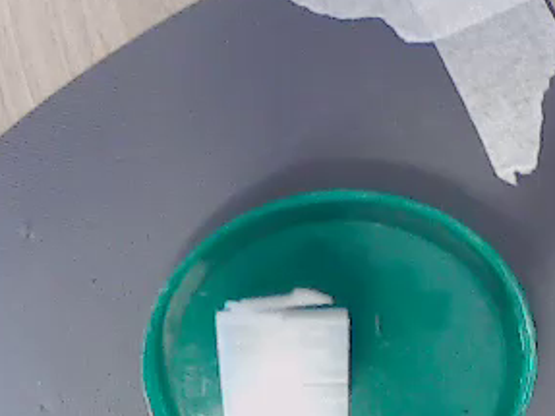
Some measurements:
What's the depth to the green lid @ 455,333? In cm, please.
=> 10.9
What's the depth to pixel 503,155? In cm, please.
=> 10.7
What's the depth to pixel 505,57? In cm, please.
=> 10.4
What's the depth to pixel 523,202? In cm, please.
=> 10.8
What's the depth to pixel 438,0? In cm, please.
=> 10.4
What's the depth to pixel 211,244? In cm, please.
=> 10.5
